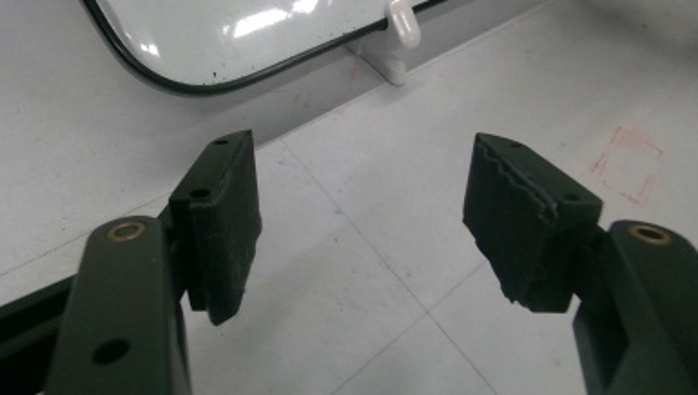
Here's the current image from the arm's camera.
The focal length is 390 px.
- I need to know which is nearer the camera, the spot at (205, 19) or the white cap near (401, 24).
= spot at (205, 19)
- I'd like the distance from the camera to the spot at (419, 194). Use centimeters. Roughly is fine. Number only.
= 17
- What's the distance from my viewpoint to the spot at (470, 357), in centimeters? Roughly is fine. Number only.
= 13
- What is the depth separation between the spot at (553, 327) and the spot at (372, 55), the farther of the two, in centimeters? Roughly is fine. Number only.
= 5
